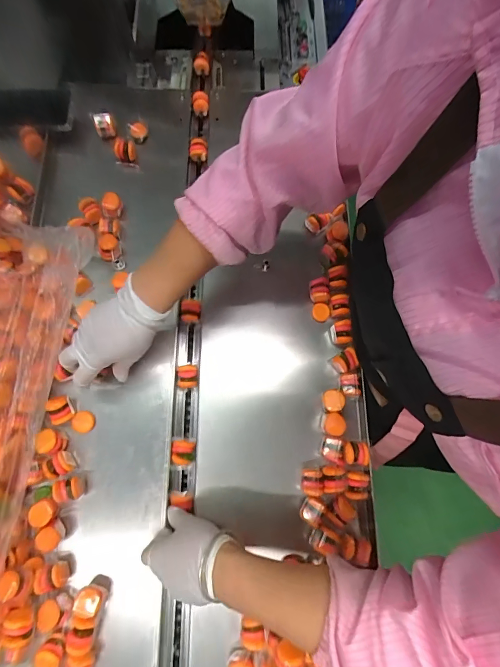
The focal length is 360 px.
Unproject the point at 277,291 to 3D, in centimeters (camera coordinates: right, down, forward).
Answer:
(5.1, -7.8, 66.3)

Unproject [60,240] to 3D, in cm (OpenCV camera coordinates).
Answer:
(-26.3, -12.9, 49.4)

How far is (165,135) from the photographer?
0.772m

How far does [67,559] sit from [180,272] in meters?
0.383

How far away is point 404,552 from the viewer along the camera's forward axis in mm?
1244

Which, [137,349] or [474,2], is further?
[137,349]

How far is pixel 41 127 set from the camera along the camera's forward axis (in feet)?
1.965

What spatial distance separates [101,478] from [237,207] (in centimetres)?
39.2

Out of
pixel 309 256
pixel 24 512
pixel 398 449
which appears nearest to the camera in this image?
pixel 24 512

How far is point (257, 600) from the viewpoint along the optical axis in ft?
1.066

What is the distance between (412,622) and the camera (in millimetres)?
268

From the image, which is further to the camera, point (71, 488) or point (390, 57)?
point (71, 488)

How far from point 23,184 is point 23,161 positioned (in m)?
0.161

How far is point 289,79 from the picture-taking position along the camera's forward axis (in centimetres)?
85.1

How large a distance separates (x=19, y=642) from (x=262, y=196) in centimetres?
53.9

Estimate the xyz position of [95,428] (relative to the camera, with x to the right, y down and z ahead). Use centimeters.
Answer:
(-21.2, 13.0, 49.0)

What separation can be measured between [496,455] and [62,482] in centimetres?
46.3

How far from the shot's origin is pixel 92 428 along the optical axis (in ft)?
1.605

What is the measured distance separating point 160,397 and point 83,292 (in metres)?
0.205

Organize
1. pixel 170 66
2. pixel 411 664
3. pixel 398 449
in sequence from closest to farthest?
pixel 411 664
pixel 398 449
pixel 170 66

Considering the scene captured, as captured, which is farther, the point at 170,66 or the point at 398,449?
the point at 170,66

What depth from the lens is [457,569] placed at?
28.8 cm

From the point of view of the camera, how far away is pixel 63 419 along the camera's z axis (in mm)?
471
